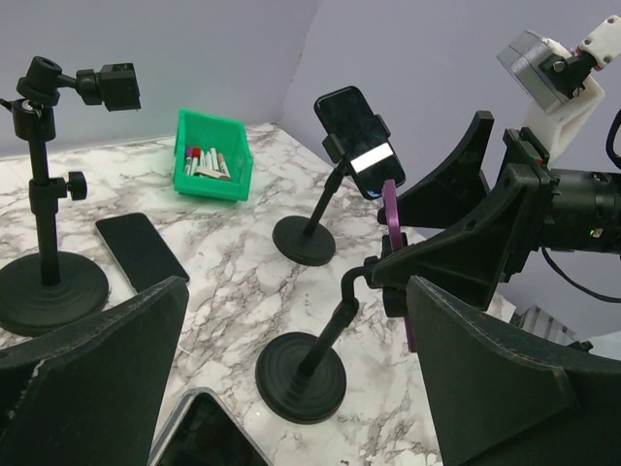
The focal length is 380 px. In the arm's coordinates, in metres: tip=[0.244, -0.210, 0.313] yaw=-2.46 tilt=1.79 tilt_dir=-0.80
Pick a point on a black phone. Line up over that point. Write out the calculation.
Black phone: at (201, 434)
Where the gripper would land: (216, 453)
Gap right in the image ≈ -0.012 m
Gap up in the image ≈ 0.004 m
Image right, in the arm's axes = (cos(yaw), sin(yaw)) = (cos(-2.46), sin(-2.46)) = (-0.777, -0.630)
Image up, in the arm's axes = (-sin(yaw), cos(yaw)) = (0.630, -0.777)
Move = gap right × image right + gap up × image up = -0.012 × (-0.777, -0.630) + 0.004 × (0.630, -0.777) = (0.012, 0.004) m
New position = tip + move = (0.244, -0.210) + (0.012, 0.004) = (0.256, -0.206) m
Length of the move = √(0.012² + 0.004²) = 0.013 m
Lined up already (within 0.02 m)? 0.013 < 0.02, so yes
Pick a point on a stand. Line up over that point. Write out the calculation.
Stand: at (301, 376)
Where the gripper would land: (216, 453)
Gap right in the image ≈ 0.096 m
Gap up in the image ≈ 0.155 m
Image right, in the arm's axes = (cos(yaw), sin(yaw)) = (cos(-2.46), sin(-2.46)) = (-0.777, -0.630)
Image up, in the arm's axes = (-sin(yaw), cos(yaw)) = (0.630, -0.777)
Move = gap right × image right + gap up × image up = 0.096 × (-0.777, -0.630) + 0.155 × (0.630, -0.777) = (0.023, -0.181) m
New position = tip + move = (0.244, -0.210) + (0.023, -0.181) = (0.267, -0.391) m
Length of the move = √(0.023² + (-0.181)²) = 0.182 m
Lined up already (within 0.02 m)? 0.182 ≥ 0.02, so no
